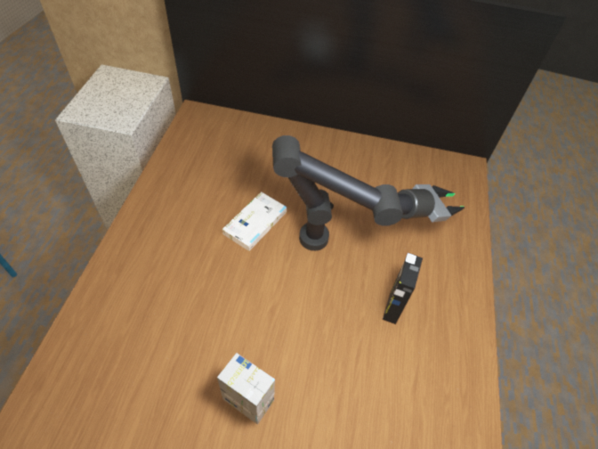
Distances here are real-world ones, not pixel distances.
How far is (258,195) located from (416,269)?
22.06 inches

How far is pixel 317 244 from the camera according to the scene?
130.7 cm

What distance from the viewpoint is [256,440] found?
1.02 m

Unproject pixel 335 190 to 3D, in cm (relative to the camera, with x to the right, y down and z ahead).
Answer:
(8.4, -8.0, 105.9)

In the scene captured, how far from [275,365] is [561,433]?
156.3 cm

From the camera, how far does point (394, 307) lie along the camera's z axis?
114.3 centimetres

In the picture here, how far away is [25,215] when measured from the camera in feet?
8.15

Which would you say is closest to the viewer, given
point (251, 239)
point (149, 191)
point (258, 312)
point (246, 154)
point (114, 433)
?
point (114, 433)

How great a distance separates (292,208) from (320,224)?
0.21 metres

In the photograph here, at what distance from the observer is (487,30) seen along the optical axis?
126.3 cm

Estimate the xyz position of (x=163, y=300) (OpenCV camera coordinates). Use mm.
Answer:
(-357, 201, 1212)

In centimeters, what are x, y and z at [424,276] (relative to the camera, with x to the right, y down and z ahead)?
(36.1, 15.0, 130.1)

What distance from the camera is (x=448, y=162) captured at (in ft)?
5.21

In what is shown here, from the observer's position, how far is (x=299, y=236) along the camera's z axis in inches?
52.72

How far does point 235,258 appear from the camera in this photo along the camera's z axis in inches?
51.26

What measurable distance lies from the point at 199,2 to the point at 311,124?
0.54 m

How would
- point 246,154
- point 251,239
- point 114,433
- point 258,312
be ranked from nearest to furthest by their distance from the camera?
point 114,433 → point 258,312 → point 251,239 → point 246,154

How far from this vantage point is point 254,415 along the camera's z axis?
3.244ft

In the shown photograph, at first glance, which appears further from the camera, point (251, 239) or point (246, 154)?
point (246, 154)

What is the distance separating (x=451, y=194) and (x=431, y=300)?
301 millimetres

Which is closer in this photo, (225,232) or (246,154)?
(225,232)

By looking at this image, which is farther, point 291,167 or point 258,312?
point 258,312

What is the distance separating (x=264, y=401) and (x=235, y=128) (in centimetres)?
98.3
